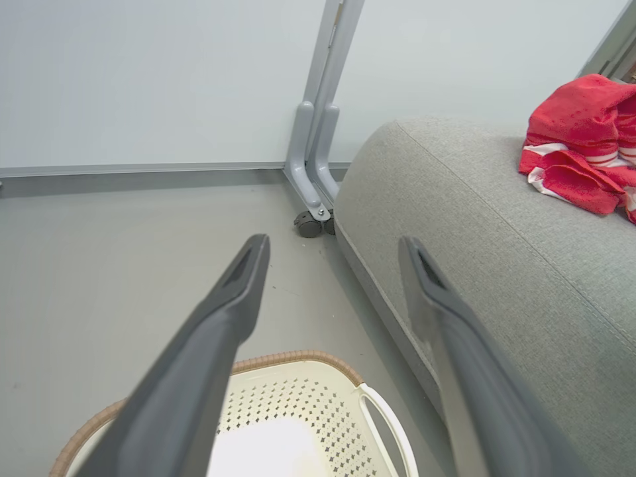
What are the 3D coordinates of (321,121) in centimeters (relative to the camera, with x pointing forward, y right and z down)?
(74.9, 1.0, -27.3)

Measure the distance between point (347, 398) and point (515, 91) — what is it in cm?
105.5

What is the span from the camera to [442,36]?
0.732m

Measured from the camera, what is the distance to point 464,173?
0.422 meters

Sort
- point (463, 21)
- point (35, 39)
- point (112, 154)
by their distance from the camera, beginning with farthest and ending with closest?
point (463, 21) > point (112, 154) > point (35, 39)

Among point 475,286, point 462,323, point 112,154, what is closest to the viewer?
point 462,323

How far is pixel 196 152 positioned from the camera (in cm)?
68.3

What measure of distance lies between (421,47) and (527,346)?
682mm

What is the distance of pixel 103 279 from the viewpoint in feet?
1.760

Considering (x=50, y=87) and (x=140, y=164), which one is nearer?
(x=50, y=87)

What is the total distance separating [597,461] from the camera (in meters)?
0.291

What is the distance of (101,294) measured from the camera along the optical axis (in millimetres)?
518

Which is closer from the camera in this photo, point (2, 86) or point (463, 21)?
point (2, 86)

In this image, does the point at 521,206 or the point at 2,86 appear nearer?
the point at 521,206

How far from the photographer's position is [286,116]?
2.347 feet

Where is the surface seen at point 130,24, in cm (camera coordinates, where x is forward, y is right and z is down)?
(48.1, -28.9, -33.1)

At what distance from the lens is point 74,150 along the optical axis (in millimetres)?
576

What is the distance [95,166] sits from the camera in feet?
2.013

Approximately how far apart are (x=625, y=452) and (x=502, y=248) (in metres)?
0.215

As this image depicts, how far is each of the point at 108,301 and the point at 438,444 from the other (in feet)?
1.826

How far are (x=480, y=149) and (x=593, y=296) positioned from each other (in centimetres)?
23.8

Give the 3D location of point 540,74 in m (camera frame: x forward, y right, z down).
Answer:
(0.968, 0.698, -0.515)

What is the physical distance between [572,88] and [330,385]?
486mm
